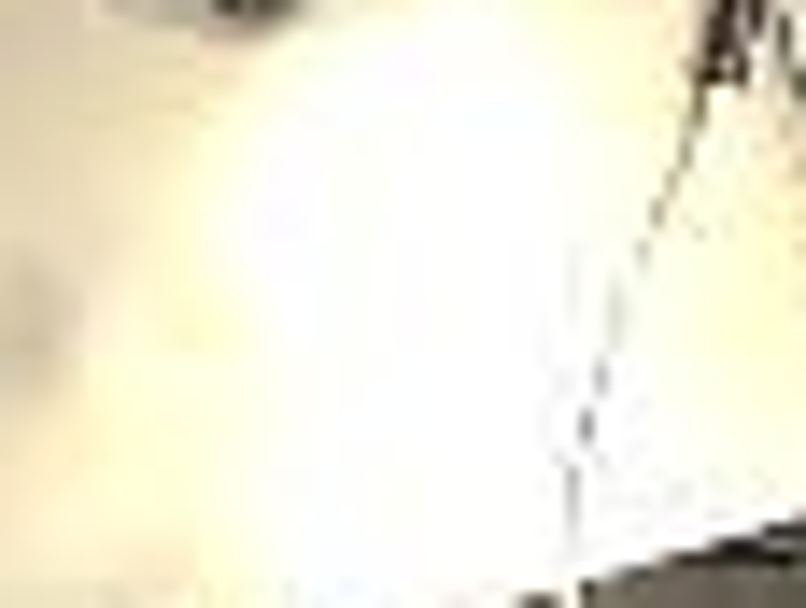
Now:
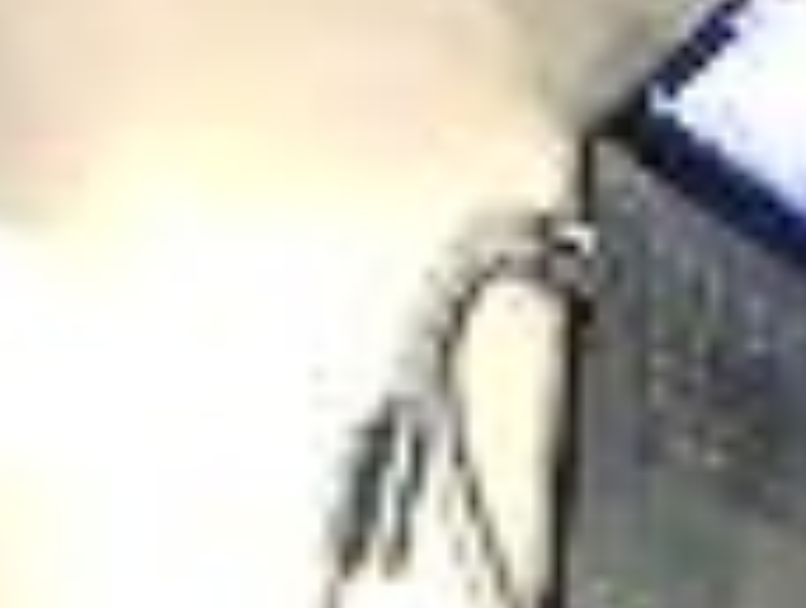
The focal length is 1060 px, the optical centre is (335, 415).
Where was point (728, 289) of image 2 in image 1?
out of view
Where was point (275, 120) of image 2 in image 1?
out of view
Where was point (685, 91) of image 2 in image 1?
out of view
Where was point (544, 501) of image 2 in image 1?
out of view
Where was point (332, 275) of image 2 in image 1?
out of view
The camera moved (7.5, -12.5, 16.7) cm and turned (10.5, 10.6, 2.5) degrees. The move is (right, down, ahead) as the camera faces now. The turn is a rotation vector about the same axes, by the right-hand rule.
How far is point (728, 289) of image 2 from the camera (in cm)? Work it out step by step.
Same point in image 1: out of view, so can't triangulate
Depth: about 51.8 cm
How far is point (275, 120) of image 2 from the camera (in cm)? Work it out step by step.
Same point in image 1: out of view, so can't triangulate
Depth: about 40.4 cm
